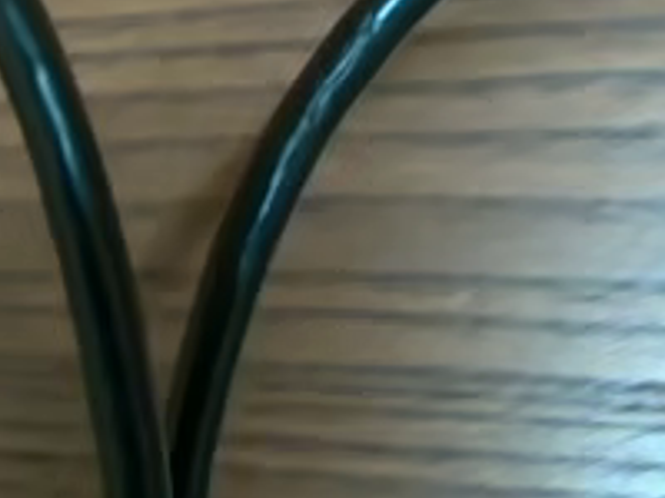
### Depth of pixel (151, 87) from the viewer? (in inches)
5.3 in from the camera.

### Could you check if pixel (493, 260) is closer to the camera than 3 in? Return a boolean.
false

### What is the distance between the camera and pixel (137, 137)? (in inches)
5.3 in.

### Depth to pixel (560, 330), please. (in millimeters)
About 125 mm.

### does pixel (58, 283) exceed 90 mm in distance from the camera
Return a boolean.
true

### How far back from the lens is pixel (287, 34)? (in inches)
It's about 5.3 in away.

